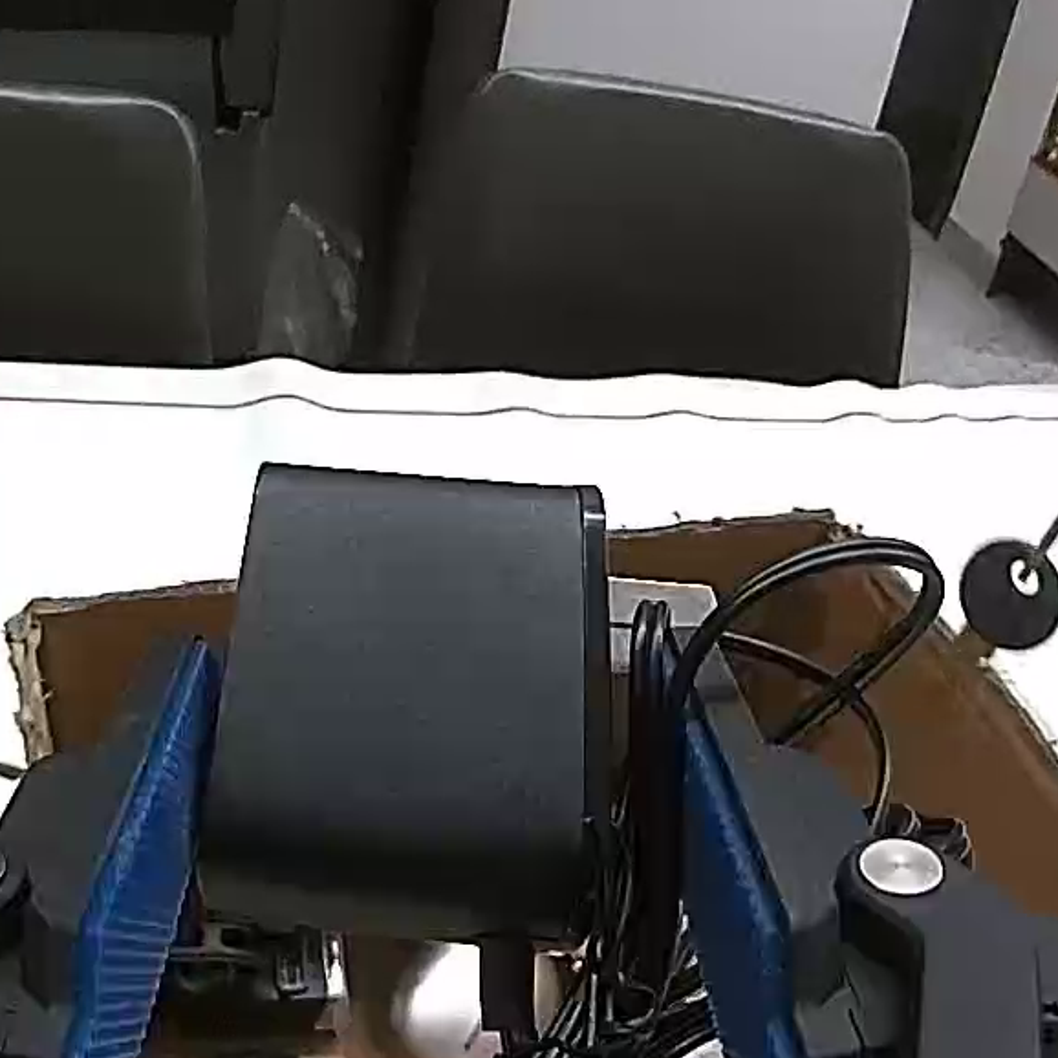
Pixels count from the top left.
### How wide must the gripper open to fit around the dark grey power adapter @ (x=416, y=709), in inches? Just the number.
1.5

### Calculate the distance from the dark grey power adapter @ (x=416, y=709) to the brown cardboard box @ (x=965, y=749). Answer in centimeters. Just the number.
22.7

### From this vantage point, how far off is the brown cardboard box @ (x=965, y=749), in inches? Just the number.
10.5

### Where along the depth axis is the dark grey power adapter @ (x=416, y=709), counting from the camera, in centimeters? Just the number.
10.5

